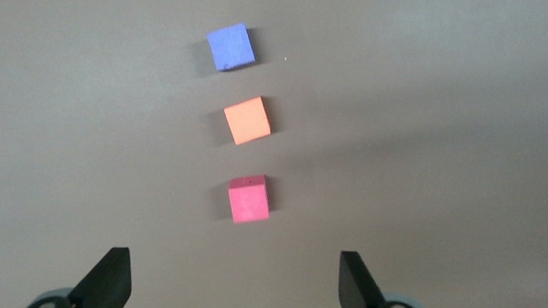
| offset from gripper axis to the purple-blue cube at 230,42 | left: 0.034 m, up: 0.175 m |
| wrist image vertical delta from the gripper axis to the orange block at 248,122 | up: 0.051 m |
| the red-pink block at 248,195 depth along approach from fingertips | 0.417 m |
